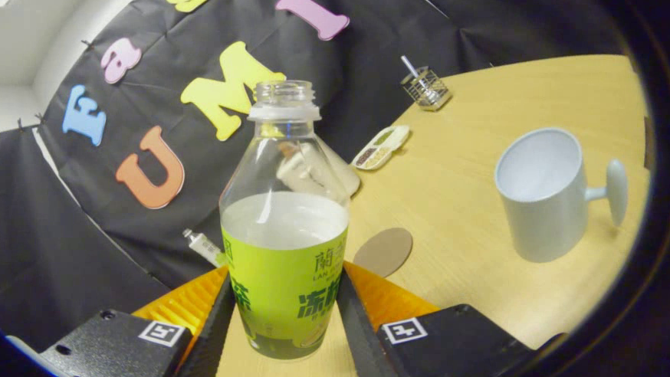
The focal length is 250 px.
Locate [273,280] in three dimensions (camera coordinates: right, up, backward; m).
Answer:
(-0.023, -0.044, -0.093)

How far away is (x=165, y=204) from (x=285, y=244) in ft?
3.027

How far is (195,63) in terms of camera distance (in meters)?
0.654

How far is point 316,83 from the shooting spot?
726 millimetres

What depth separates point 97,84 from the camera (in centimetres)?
56.9

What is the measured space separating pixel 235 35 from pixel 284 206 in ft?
2.906

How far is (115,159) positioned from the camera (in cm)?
68.6

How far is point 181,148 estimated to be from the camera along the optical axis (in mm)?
735

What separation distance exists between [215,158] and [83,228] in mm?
691

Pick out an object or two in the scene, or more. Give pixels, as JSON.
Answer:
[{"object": "clear plastic green-labelled bottle", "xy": [284, 226]}, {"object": "white mug", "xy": [546, 197]}]

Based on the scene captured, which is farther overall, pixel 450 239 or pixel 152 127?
pixel 152 127

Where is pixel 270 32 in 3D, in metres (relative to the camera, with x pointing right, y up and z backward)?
(-0.195, 0.612, -0.665)

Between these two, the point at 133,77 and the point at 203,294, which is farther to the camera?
the point at 133,77

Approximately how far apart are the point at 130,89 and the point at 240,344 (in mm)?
1013

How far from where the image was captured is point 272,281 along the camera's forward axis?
9.3cm

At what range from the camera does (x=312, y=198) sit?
95 millimetres

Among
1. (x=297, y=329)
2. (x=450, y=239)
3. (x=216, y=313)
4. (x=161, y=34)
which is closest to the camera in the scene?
(x=216, y=313)

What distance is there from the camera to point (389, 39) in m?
0.722
